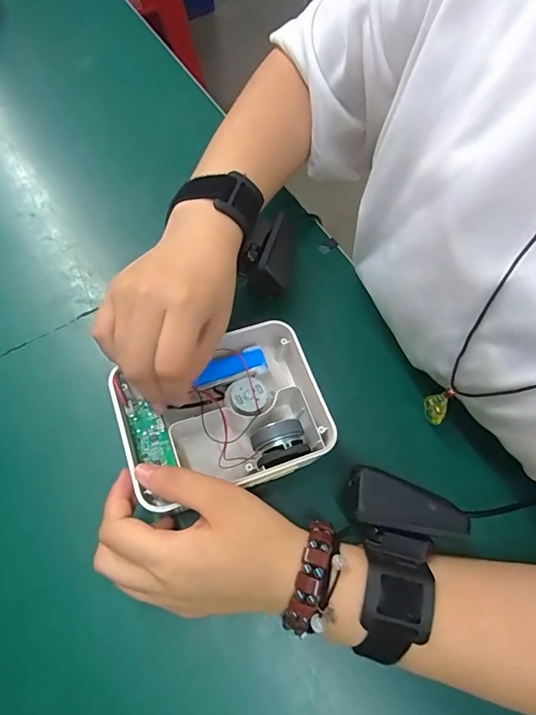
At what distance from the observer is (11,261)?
379 mm

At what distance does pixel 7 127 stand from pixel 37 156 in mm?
52

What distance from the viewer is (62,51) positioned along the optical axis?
19.46 inches

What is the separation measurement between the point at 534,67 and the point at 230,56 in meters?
1.599

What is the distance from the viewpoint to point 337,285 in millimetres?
395

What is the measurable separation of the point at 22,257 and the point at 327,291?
27.0 centimetres

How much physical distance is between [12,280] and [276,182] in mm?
236

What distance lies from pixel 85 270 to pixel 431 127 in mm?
287

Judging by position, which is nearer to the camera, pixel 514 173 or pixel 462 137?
pixel 514 173

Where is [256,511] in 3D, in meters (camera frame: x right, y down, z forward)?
(-0.006, 0.085, 0.243)

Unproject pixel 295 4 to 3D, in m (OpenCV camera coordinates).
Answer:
(0.101, -1.285, 1.591)

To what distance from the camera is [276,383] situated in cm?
33.0

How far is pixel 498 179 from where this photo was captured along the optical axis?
0.204 m

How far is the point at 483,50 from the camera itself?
0.203 metres

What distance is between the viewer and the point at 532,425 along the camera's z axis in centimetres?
22.9

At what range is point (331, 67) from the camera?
0.309 metres

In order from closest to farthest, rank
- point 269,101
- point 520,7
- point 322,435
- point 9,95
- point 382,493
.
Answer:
point 520,7 < point 382,493 < point 322,435 < point 269,101 < point 9,95

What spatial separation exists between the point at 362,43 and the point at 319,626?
0.342m

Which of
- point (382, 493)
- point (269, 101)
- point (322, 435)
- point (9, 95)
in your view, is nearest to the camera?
point (382, 493)

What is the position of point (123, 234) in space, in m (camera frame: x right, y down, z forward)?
(-0.138, -0.117, 0.416)

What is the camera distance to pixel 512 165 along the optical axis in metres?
0.198

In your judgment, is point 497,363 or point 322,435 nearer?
point 497,363

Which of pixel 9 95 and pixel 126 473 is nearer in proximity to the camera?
pixel 126 473
